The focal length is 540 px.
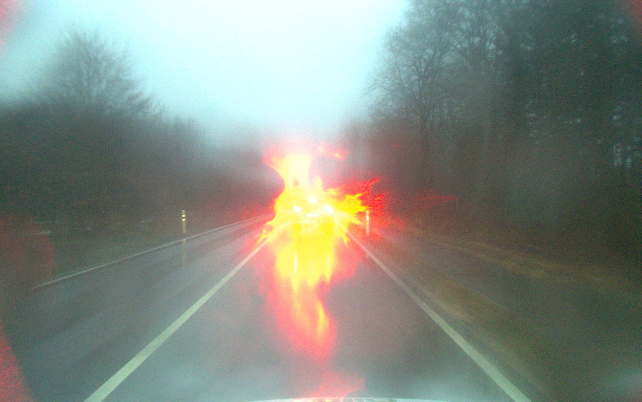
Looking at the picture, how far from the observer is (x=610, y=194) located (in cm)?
1854

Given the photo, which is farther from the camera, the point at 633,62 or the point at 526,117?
the point at 526,117

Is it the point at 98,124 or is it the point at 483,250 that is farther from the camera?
the point at 98,124

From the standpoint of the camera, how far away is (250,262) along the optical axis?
13.3 metres

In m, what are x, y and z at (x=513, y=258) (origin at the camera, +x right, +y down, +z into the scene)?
(5.56, 1.73, 16.06)

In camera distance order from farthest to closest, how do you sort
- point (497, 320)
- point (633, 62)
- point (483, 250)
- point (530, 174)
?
point (530, 174) → point (483, 250) → point (633, 62) → point (497, 320)

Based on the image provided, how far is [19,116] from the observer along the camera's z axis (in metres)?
29.5

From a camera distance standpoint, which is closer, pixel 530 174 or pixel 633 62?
pixel 633 62

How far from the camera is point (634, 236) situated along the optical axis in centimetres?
1771

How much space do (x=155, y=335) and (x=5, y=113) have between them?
93.4 feet

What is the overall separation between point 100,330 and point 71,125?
86.0 ft

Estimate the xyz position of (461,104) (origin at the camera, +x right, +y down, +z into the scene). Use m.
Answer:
(6.36, -4.19, 25.44)

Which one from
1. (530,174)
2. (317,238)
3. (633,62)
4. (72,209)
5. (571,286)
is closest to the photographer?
(571,286)

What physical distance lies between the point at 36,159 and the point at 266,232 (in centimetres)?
1638

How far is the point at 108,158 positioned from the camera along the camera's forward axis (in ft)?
101

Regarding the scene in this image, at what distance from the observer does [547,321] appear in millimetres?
7628

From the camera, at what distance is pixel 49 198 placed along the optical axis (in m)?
31.3

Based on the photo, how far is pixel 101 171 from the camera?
95.6ft

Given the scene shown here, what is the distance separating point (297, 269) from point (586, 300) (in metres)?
12.6

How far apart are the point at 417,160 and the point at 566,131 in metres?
22.3

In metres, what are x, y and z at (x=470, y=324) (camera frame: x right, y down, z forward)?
(1.89, 1.57, 7.04)

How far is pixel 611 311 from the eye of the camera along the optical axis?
932 centimetres

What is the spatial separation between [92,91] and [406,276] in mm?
25516
